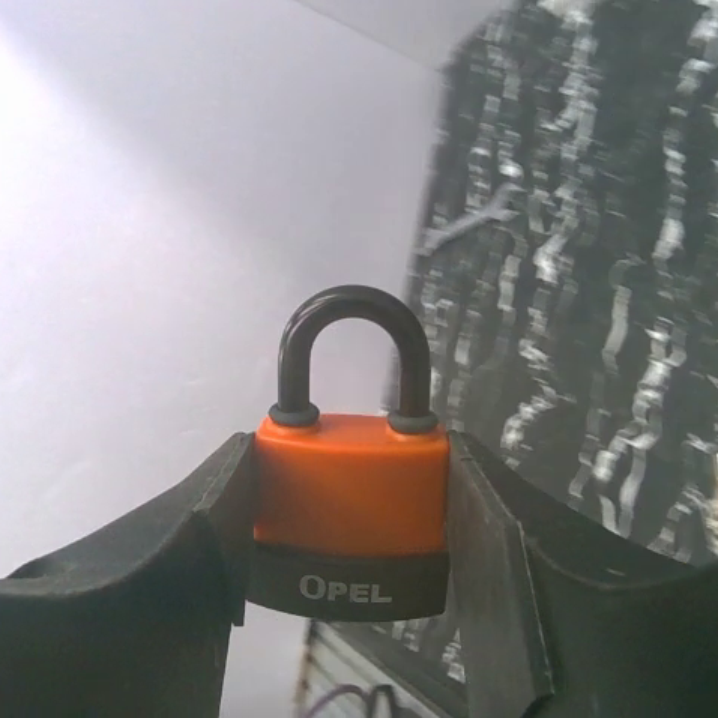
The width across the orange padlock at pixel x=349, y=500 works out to 4 centimetres.
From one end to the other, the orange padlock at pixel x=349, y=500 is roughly 7 centimetres.
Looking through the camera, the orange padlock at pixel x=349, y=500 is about 13 centimetres away.
